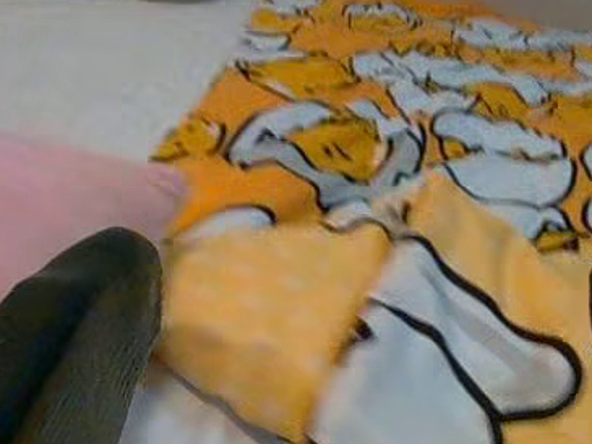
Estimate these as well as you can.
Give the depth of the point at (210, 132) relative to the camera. 0.598 meters.
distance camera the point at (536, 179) 0.573 meters.
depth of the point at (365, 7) 1.136 meters.
